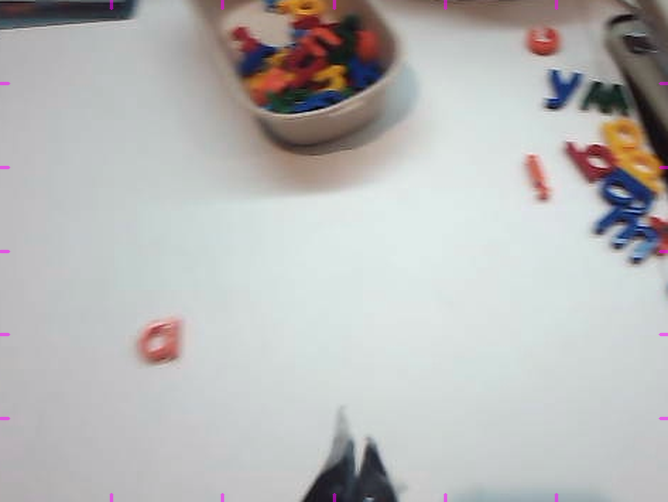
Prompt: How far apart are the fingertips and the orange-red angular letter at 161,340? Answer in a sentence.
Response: The orange-red angular letter at 161,340 sits 11.6 inches from the gripper's fingertips.

